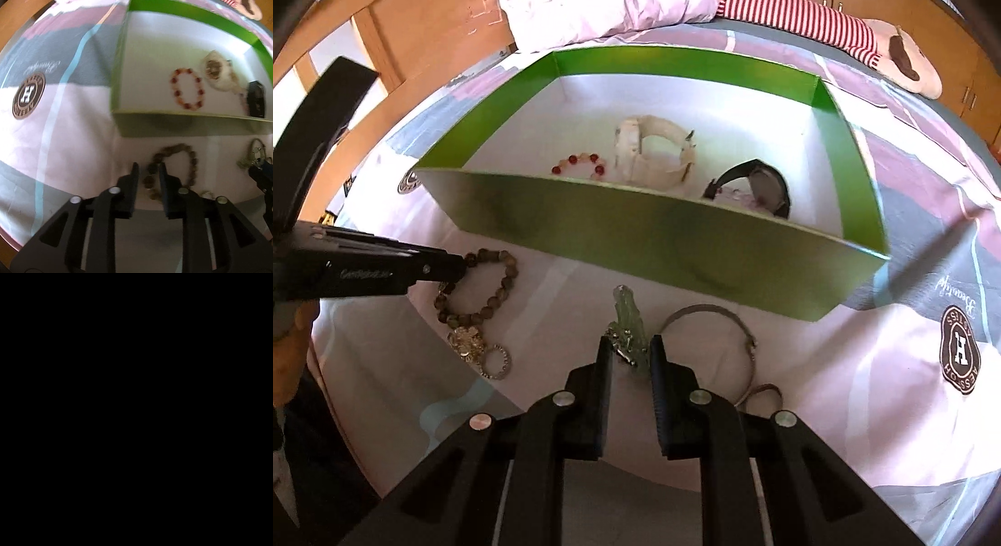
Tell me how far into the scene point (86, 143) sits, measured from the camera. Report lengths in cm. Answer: 13.3
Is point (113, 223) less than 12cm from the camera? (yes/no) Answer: yes
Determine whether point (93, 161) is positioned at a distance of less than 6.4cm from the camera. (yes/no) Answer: no
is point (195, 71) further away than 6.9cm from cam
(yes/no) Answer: yes
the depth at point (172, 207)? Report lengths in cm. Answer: 6.6
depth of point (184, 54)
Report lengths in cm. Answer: 16.2
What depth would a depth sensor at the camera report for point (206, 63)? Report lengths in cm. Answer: 13.6
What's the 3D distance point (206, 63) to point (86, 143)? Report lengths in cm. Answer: 18.4
